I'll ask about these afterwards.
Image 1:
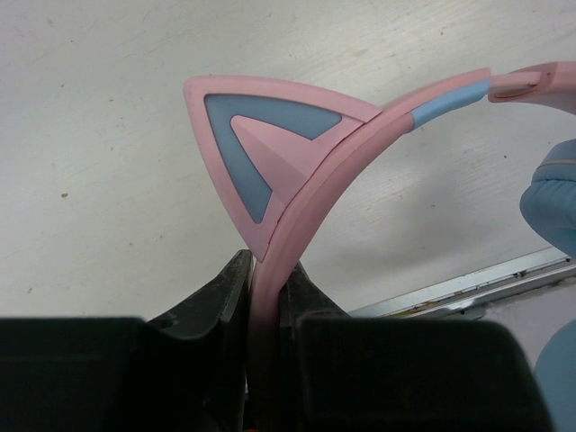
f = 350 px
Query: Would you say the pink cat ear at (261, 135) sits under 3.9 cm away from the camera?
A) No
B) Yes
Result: A)
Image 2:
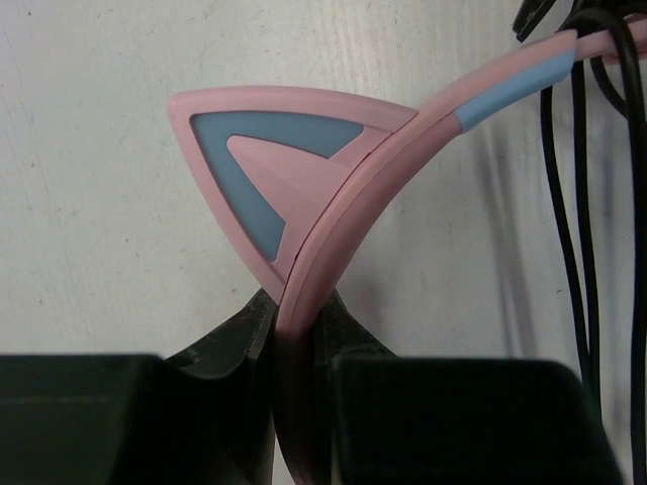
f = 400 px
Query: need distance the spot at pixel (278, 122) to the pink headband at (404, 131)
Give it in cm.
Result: 2.8 cm
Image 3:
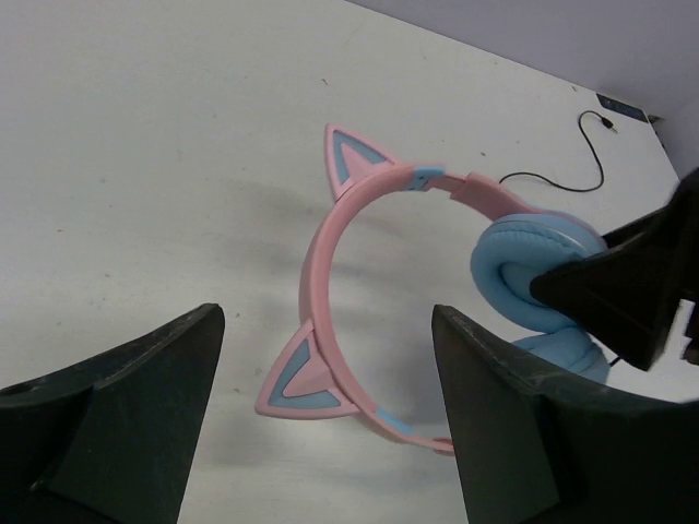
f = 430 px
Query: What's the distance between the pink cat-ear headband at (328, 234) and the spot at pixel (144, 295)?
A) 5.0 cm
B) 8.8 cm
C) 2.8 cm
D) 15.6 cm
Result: D)
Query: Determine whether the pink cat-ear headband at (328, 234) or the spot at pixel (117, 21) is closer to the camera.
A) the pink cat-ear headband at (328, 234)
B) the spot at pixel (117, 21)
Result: A)
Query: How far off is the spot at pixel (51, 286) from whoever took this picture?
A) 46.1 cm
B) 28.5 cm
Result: B)
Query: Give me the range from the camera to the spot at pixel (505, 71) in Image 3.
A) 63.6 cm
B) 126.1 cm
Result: A)
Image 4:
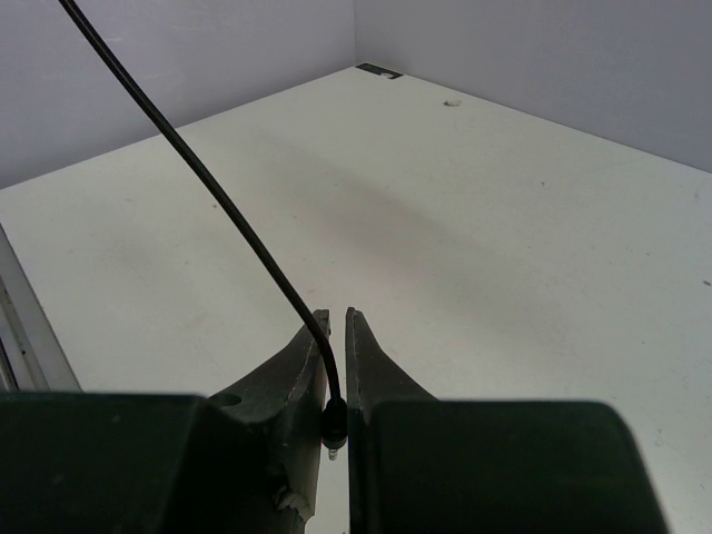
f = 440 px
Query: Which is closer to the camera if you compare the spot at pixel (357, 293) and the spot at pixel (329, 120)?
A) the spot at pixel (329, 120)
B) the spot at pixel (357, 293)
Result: B)
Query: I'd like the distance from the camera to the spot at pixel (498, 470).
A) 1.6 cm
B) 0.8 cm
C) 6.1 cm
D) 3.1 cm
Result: D)
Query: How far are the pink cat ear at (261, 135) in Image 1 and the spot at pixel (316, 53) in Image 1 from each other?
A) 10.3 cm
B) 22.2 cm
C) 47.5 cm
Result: B)
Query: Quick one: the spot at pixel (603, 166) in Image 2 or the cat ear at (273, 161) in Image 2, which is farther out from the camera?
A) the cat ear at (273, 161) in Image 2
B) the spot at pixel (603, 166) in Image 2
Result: B)
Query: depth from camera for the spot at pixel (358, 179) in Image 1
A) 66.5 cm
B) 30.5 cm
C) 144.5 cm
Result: B)
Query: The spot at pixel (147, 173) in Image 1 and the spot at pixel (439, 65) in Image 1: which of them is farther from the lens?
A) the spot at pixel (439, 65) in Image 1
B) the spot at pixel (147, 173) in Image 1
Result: B)
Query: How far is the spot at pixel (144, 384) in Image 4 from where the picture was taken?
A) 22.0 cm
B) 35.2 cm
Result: B)
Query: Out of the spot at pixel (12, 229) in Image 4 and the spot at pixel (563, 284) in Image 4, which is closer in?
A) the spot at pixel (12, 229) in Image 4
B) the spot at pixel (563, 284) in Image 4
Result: B)
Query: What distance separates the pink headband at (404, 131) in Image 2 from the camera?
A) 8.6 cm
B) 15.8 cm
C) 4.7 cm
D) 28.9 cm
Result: A)
